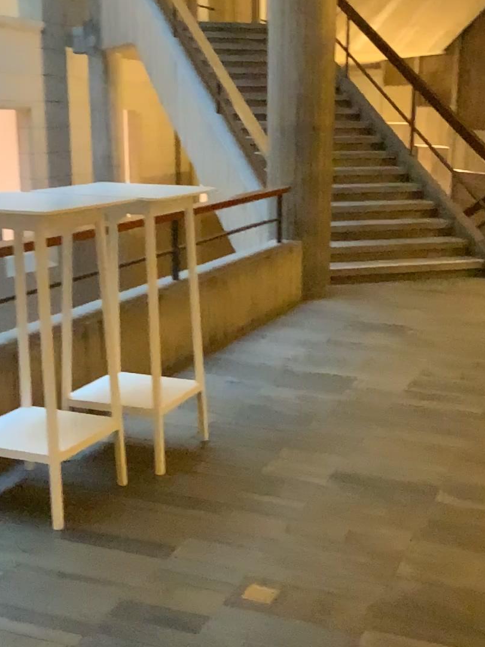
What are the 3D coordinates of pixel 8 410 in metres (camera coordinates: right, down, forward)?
(-1.01, 0.38, 4.13)

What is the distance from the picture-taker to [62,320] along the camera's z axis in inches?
155

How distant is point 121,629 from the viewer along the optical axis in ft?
9.28

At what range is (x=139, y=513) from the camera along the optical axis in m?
3.64

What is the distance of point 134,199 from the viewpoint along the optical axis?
11.7ft

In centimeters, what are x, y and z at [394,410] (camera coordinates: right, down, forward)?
(78, 45, 486)

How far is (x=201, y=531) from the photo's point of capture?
11.5ft

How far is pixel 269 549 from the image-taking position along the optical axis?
335 centimetres

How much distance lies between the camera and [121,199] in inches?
139

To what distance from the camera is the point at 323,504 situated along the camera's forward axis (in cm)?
373

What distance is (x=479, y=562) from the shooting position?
3.25 m
